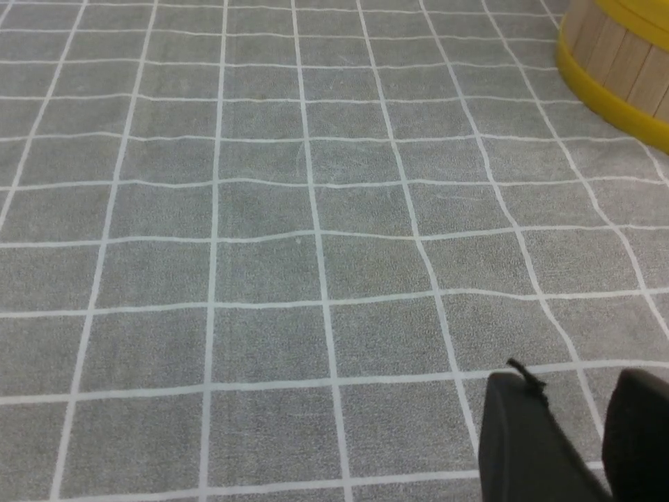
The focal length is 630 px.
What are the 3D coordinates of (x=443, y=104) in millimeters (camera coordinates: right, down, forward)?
(64, -86, 373)

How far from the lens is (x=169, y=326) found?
24.3cm

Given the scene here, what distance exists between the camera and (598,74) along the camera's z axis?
0.370m

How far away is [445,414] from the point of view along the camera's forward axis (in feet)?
0.735

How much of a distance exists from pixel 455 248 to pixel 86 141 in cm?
19.3

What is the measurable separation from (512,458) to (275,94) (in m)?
0.308

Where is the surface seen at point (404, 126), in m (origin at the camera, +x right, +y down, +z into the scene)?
(0.039, -0.070, 0.353)

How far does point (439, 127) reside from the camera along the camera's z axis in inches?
13.96

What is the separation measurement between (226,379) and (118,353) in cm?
4.2

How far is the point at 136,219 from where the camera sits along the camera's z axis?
0.284 m

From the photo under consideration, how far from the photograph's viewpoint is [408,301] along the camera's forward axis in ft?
0.856

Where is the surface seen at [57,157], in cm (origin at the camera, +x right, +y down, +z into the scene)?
(-13.7, -4.6, 31.2)

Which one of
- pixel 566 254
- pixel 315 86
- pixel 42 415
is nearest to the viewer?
pixel 42 415

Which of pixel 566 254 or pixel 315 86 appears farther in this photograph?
pixel 315 86

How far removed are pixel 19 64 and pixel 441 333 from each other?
294 millimetres

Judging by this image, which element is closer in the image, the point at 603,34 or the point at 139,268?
the point at 139,268

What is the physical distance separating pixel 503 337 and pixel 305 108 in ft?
0.589

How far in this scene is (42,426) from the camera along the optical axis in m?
0.210

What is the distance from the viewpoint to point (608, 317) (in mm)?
263

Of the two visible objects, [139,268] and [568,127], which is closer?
[139,268]

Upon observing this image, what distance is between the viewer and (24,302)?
0.246m

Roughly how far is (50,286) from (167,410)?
78 mm

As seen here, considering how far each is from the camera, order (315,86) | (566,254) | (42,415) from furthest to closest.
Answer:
(315,86) → (566,254) → (42,415)
